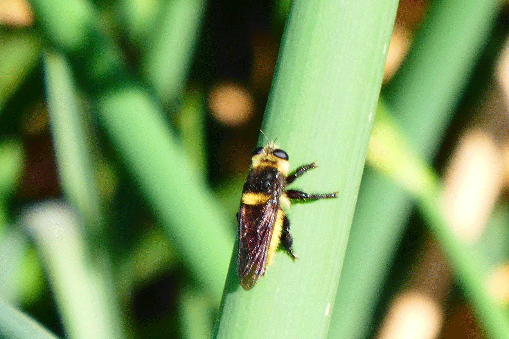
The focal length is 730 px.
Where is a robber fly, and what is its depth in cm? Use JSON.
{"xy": [268, 212], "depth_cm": 9.5}
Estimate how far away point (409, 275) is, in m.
0.134
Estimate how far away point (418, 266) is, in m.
0.134
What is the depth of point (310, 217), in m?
0.061
